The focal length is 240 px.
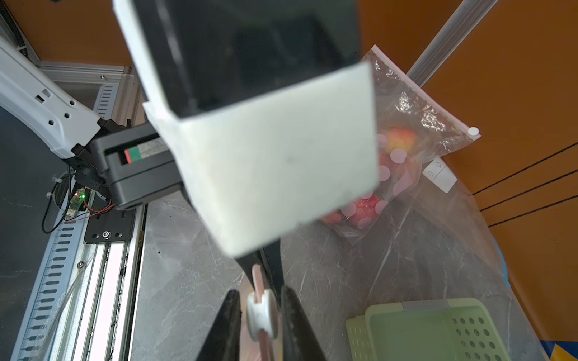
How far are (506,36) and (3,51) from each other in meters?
0.858

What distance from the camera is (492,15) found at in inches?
22.77

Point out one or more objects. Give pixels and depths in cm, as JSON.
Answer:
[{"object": "white zipper slider", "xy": [259, 315], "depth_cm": 9.0}]

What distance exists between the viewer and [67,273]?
0.345 meters

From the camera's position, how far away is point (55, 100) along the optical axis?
259 mm

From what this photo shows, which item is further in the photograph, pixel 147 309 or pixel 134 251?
pixel 134 251

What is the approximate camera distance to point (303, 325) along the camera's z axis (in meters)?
0.077

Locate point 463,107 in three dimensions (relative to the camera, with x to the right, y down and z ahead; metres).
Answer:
(0.431, -0.174, 0.654)

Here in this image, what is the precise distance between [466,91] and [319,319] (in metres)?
0.615

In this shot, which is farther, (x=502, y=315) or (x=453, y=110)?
(x=453, y=110)

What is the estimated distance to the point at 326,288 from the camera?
452 mm

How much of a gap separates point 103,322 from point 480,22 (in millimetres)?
936

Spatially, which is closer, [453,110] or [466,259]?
[466,259]

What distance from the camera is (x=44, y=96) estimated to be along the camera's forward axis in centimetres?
25.1

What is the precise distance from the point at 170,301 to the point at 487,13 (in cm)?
85.7

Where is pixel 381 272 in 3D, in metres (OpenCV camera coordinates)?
(0.170, 0.161, 0.495)

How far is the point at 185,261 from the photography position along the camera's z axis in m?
0.402

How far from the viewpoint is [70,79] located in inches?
19.46
